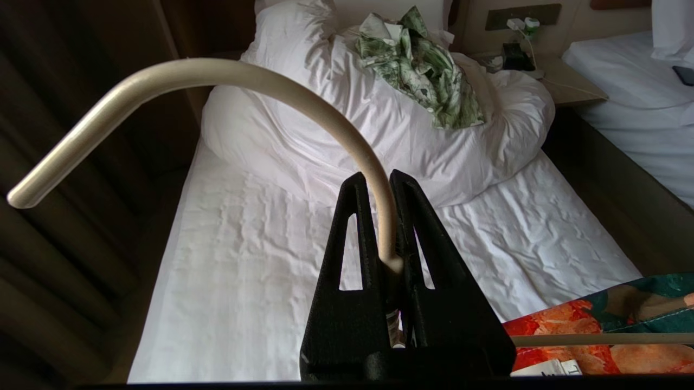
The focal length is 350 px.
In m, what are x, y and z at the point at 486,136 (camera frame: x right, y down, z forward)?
(0.386, -0.174, 0.959)

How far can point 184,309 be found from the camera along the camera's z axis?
2.744ft

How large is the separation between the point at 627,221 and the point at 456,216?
116.8 centimetres

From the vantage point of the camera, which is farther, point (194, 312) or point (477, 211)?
point (477, 211)

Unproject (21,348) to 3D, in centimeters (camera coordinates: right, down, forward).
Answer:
(-113.0, 52.1, 122.8)

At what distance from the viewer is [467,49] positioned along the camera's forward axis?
71.05 inches

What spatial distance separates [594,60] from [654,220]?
0.781 m

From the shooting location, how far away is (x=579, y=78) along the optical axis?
1661 mm

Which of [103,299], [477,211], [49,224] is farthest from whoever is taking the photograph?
[103,299]

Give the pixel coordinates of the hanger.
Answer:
[227, 72]

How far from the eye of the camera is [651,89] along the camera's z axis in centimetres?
138.5

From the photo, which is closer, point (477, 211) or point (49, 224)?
point (477, 211)

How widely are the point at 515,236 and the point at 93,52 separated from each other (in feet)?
6.592

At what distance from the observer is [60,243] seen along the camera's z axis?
1327 mm

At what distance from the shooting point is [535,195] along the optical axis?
1001mm

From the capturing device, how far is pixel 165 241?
5.828 ft

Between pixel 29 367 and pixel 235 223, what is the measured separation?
103.5 centimetres

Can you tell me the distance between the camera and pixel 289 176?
1.055 m
